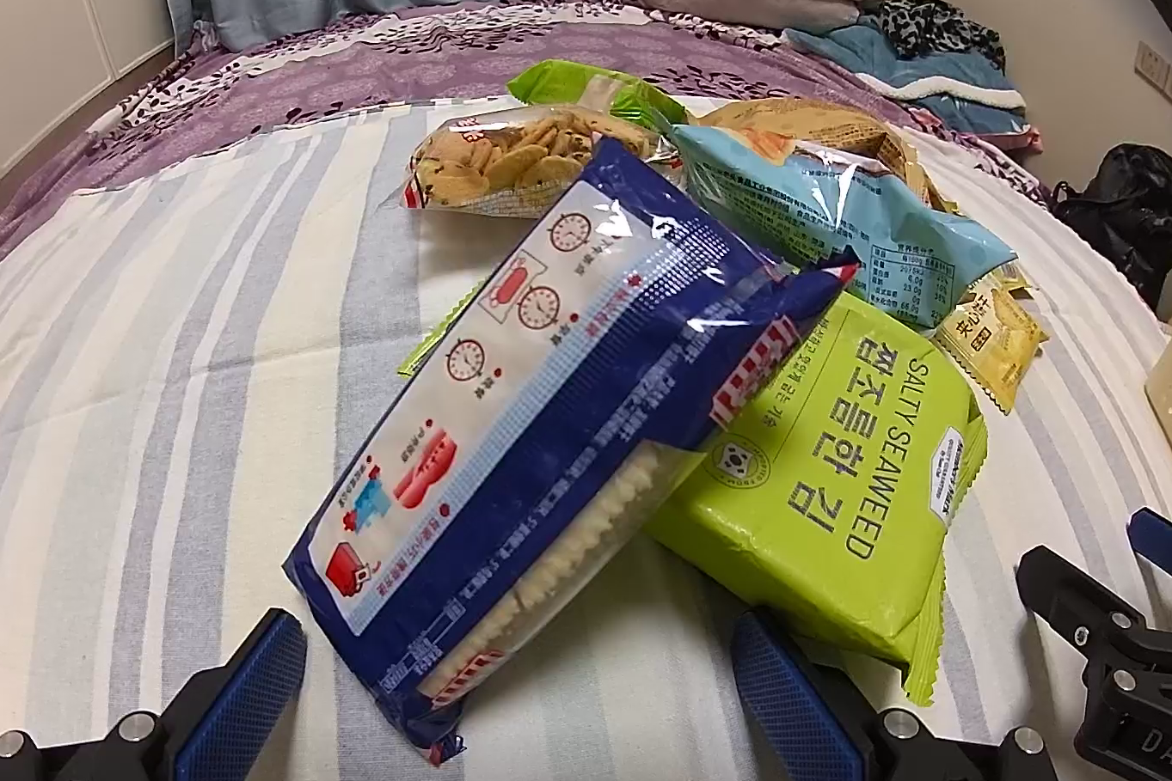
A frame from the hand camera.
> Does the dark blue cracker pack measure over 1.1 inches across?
yes
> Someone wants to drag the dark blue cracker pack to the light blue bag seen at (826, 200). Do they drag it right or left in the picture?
right
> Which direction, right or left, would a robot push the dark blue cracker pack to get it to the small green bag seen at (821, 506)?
right
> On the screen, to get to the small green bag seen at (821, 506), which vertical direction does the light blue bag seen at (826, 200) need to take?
down
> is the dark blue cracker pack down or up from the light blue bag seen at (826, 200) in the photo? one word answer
down
